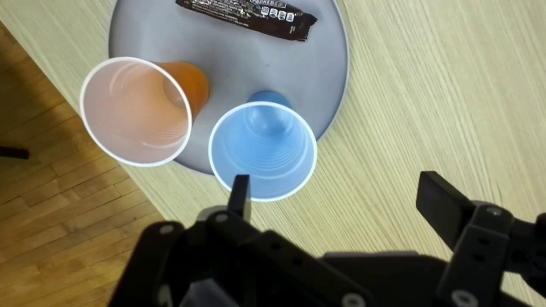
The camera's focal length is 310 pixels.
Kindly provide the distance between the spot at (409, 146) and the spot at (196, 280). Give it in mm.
329
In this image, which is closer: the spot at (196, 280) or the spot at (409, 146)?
spot at (196, 280)
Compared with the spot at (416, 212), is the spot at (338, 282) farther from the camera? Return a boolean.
False
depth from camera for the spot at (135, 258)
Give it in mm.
95
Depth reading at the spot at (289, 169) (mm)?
316
